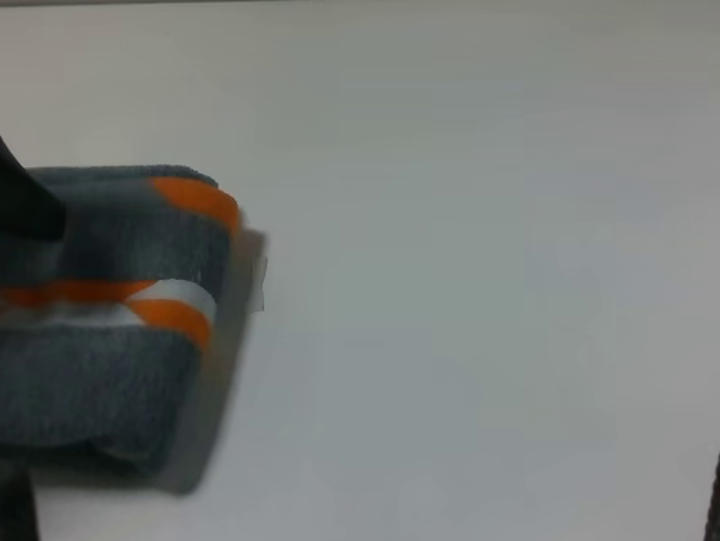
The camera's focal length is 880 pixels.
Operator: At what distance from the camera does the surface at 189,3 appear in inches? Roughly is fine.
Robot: 26
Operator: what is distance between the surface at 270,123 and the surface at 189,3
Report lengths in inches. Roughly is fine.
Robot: 6
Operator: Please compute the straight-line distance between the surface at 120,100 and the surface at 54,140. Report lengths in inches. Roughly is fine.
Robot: 2
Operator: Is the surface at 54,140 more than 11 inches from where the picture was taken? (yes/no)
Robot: yes
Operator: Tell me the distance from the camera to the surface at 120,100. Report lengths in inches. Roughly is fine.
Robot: 23
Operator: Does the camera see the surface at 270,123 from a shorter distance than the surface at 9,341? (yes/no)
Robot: no
